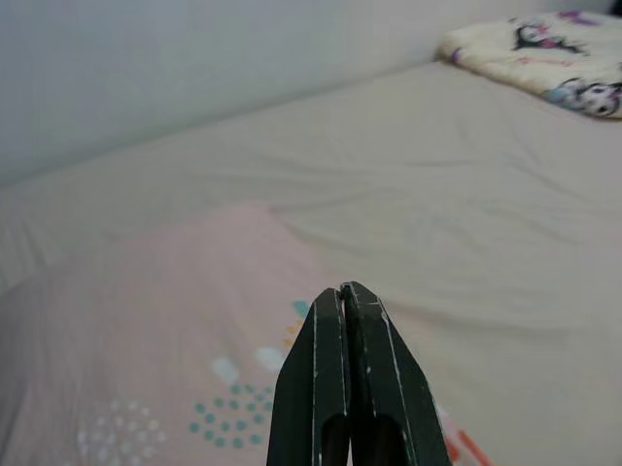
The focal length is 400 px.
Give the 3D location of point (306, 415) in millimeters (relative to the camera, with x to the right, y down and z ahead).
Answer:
(-1, 31, 67)

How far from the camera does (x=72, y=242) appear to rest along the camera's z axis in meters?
0.61

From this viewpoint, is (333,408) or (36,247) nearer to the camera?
(333,408)

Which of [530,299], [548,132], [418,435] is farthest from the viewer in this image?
[548,132]

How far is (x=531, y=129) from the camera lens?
0.90m

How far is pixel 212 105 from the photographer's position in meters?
0.89

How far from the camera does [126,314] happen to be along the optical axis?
367 mm

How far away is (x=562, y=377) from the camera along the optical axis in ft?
1.53

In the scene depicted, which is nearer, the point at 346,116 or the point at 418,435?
the point at 418,435

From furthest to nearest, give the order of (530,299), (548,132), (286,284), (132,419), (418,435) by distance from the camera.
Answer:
(548,132) → (530,299) → (286,284) → (132,419) → (418,435)

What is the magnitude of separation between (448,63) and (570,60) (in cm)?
33.2

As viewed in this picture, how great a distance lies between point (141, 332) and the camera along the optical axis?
352 mm

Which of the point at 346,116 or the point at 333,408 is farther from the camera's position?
the point at 346,116

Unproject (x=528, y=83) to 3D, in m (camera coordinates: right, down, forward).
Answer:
(0.573, -0.396, 1.037)

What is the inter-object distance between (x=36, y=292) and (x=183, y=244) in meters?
0.15

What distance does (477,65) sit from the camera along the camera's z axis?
3.712 feet

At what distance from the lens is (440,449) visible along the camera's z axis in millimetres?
62

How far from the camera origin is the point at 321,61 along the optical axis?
0.97 meters

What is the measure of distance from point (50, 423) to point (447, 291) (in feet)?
1.53

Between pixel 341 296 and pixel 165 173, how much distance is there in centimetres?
75.2

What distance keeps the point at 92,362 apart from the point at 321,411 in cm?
33.1

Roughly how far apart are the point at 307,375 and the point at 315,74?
1008 mm

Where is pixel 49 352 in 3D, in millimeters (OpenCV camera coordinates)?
(-228, 104, 342)
